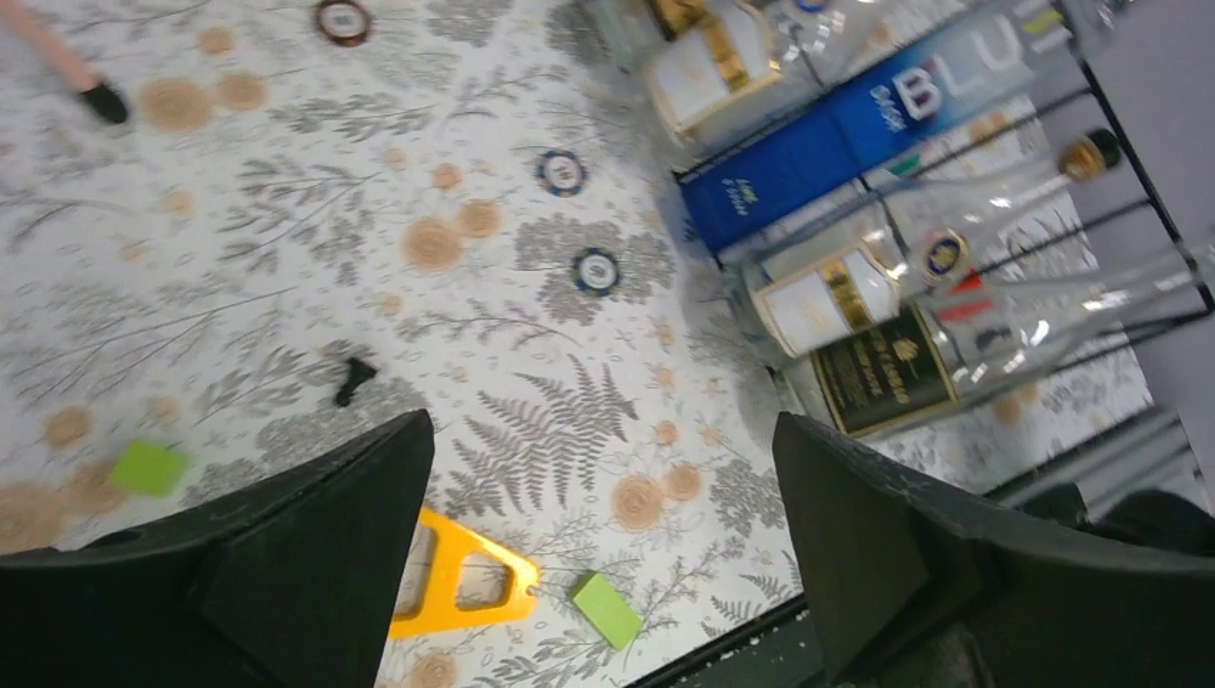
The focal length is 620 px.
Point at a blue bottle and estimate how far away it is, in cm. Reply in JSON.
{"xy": [1015, 39], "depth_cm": 37.5}
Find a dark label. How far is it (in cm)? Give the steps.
Pixel: (883, 376)
Edge pixels: (825, 399), (938, 352)
Span in the image = √((938 - 825)² + (399 - 352)²) = 122 px
True span ≈ 7.9 cm
Distance from the camera = focal length × true span / span in the image = 620 × 7.9 / 122 = 40.1 cm
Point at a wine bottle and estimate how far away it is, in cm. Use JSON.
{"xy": [757, 60], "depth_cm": 41.4}
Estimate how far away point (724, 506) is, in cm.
47.7
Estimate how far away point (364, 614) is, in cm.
10.9
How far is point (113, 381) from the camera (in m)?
0.36
